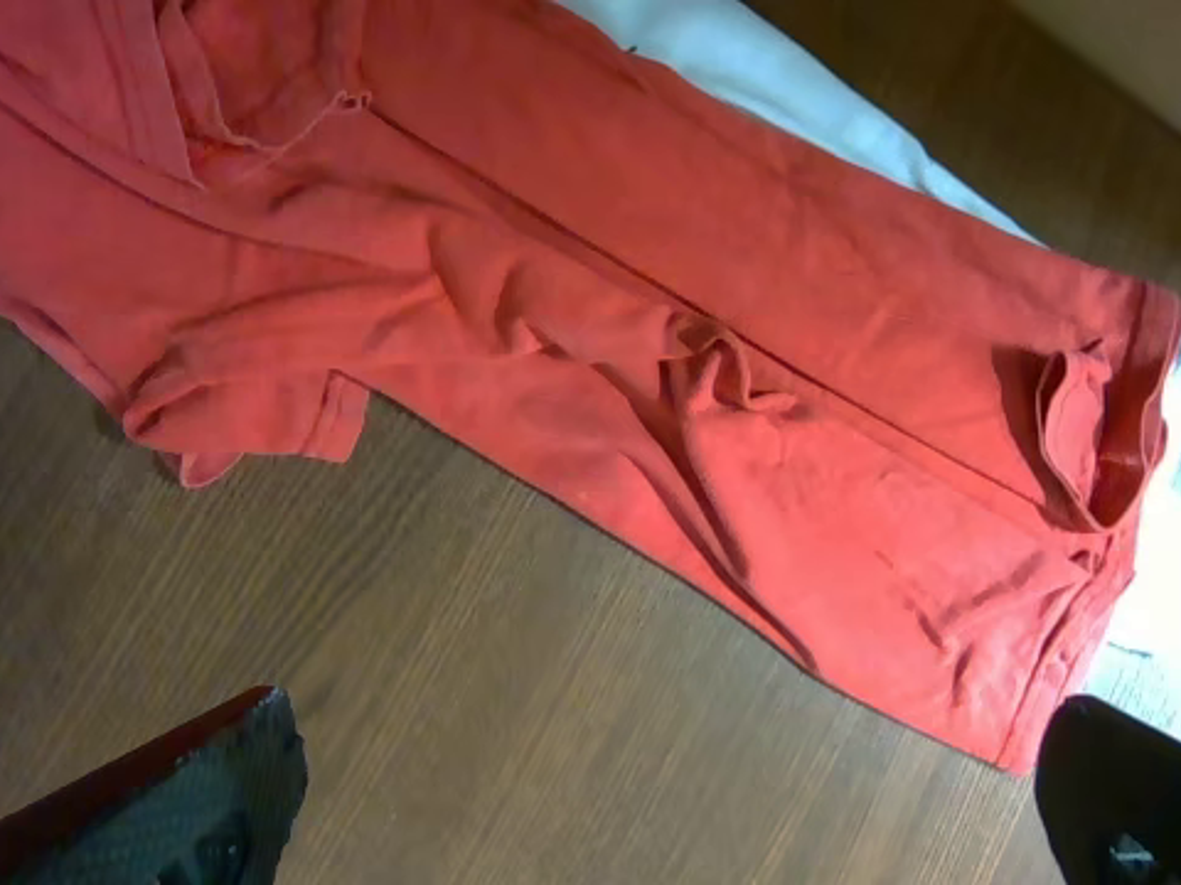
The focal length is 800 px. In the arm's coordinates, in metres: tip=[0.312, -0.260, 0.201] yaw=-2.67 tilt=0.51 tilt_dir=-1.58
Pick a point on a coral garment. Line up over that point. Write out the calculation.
Coral garment: pixel (702, 369)
Spot straight below the gripper: (533, 540)
Gap right in the image ≈ 0.063 m
Gap up in the image ≈ 0.066 m
Image right, in the arm's axes = (cos(yaw), sin(yaw)) = (cos(-2.67), sin(-2.67)) = (-0.891, -0.454)
Image up, in the arm's axes = (-sin(yaw), cos(yaw)) = (0.454, -0.891)
Move = gap right * image right + gap up * image up = 0.063 * (-0.891, -0.454) + 0.066 * (0.454, -0.891) = (-0.026, -0.087) m
New position = tip + move = (0.312, -0.260) + (-0.026, -0.087) = (0.286, -0.347) m
Length of the move = sqrt((-0.026)^2 + (-0.087)^2) = 0.091 m
Lined up before the move (within 0.02 m)? 0.091 >= 0.02, so no
